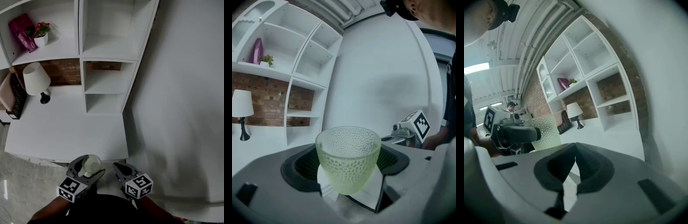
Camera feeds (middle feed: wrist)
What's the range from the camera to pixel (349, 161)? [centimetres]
I'd estimate 6.1 centimetres.
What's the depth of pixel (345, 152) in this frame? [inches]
Close to 4.8 inches.
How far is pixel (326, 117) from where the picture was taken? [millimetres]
The camera is 836 millimetres from pixel (326, 117).
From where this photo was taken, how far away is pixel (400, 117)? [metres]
0.384 metres.
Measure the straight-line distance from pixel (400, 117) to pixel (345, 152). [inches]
About 18.9 inches, straight-line.
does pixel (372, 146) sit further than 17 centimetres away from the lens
No.
